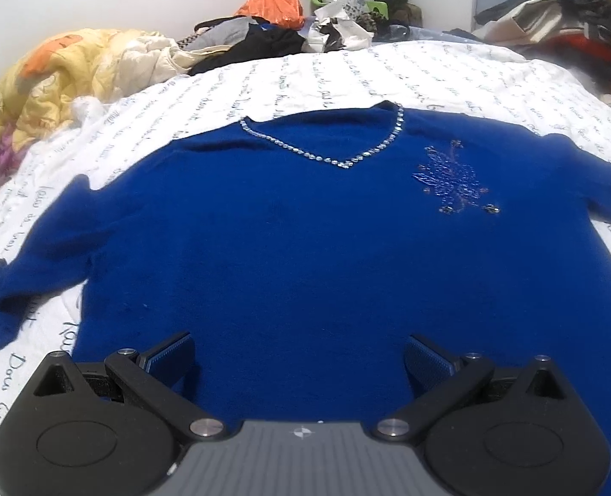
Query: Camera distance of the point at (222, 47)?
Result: 27.6 inches.
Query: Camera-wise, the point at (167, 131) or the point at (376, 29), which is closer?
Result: The point at (167, 131).
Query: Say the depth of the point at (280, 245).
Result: 8.1 inches.
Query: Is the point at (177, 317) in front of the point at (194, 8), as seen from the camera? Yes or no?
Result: Yes.
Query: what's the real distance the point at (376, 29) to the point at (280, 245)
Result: 37.6 inches.
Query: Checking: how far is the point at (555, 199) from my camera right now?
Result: 8.2 inches.
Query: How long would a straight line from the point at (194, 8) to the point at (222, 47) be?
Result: 58.0 inches.
